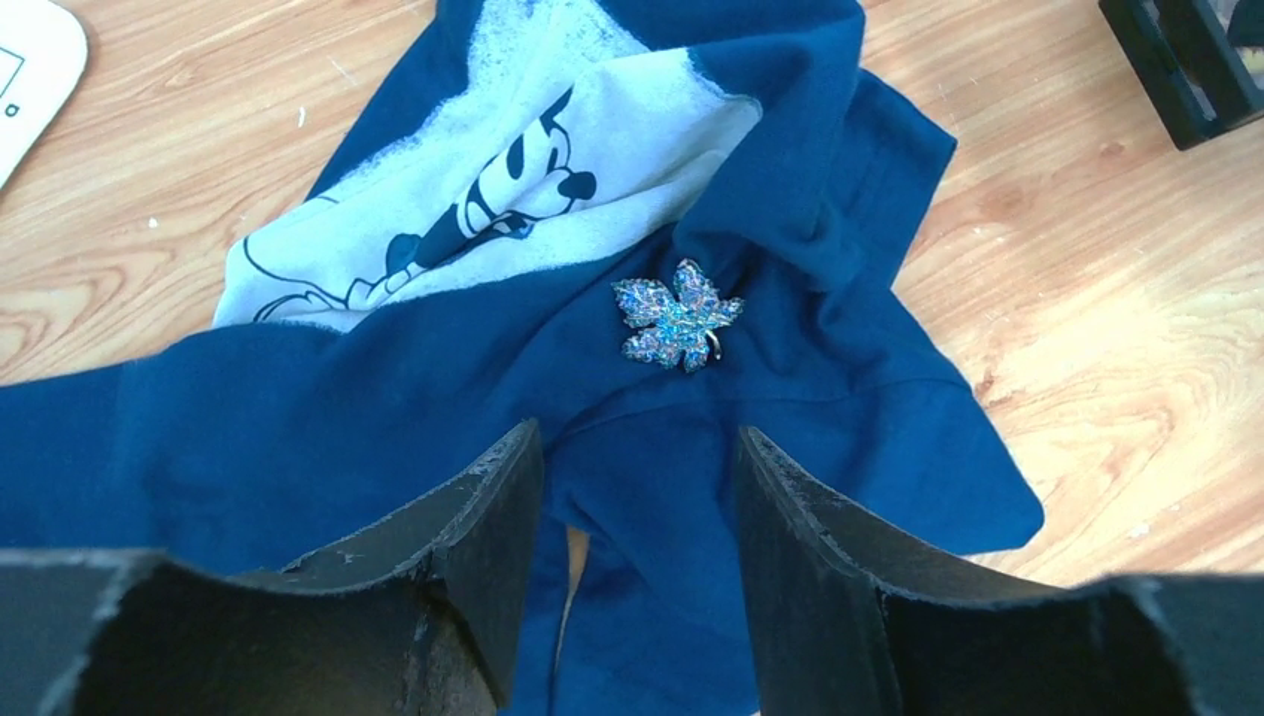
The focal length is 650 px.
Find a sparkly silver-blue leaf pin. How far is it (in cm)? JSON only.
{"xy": [686, 316], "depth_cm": 20.2}
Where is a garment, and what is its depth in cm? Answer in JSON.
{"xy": [591, 142], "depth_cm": 18.9}
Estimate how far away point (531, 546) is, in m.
0.13
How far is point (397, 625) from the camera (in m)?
0.06
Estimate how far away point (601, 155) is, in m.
0.19
